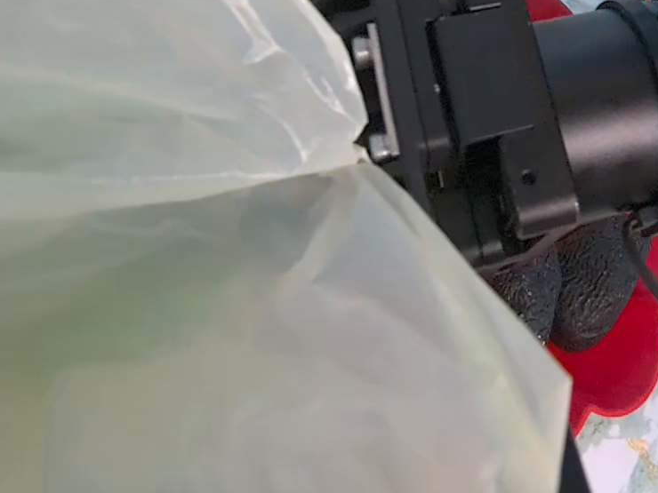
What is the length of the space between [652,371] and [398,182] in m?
0.276

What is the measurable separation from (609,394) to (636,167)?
0.218 metres

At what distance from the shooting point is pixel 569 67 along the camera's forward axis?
5.23 inches

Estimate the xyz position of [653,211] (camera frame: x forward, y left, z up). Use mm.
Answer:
(147, -86, 6)

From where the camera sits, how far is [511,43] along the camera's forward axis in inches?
4.57

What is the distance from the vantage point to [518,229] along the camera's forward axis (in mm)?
116

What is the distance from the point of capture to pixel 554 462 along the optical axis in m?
0.077

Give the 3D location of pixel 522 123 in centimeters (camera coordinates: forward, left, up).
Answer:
(11.3, -3.7, 2.2)

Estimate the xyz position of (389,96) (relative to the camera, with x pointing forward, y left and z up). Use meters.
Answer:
(0.116, -0.011, 0.027)

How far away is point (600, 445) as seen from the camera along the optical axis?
368 millimetres

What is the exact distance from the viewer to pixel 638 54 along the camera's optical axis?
0.130m

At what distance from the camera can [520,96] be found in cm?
11.4

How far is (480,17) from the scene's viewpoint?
118 mm

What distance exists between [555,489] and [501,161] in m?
0.058

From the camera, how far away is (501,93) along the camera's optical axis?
11.5cm

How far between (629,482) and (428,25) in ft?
1.157
